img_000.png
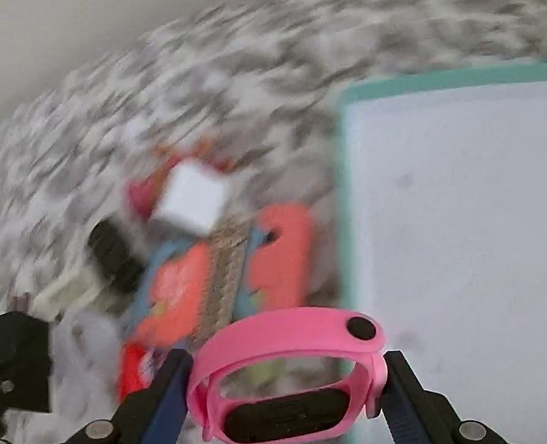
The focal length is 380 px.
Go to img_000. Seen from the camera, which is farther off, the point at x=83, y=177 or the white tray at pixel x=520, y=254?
The point at x=83, y=177.
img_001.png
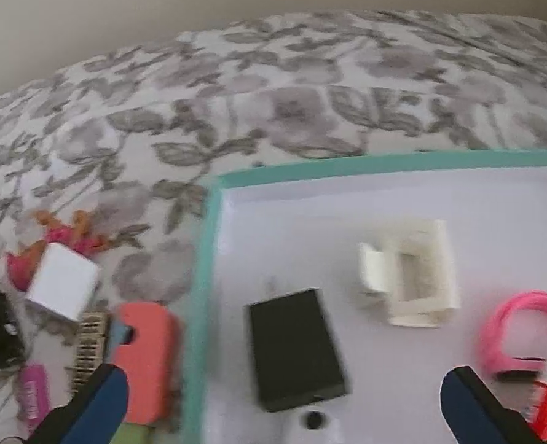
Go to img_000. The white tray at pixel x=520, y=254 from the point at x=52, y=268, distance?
36.8 cm.
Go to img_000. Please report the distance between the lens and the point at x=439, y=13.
29.0 cm.
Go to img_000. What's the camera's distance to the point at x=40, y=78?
61.6 cm.
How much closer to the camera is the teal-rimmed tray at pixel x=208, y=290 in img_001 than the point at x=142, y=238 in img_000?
8.5 cm.
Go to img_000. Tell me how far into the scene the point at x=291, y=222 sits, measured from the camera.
21.2 cm.
